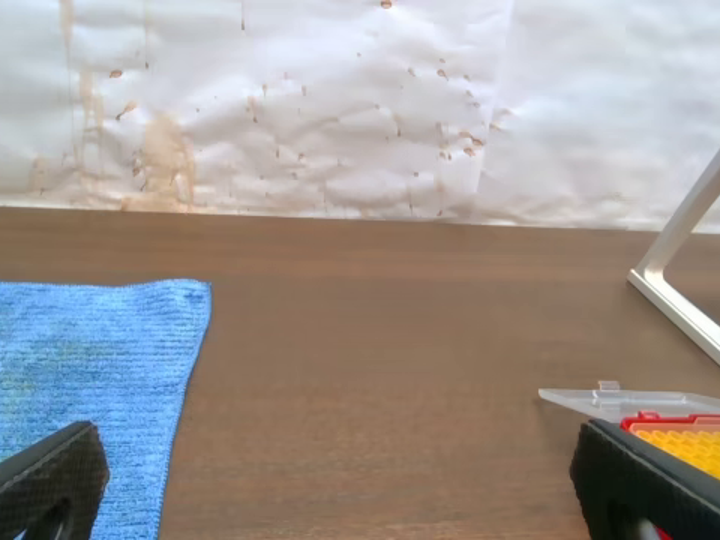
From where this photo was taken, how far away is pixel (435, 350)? 40.2 cm from the camera.
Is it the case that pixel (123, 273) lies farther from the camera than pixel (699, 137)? no
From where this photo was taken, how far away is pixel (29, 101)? 48.3 cm.
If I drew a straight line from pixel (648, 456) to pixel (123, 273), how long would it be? That's roughly 44.5 cm.
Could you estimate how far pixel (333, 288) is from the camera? About 46.4 cm.
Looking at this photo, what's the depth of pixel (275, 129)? Pixel (275, 129) sits about 55.1 cm away.
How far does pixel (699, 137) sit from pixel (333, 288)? That's roughly 52.9 cm.
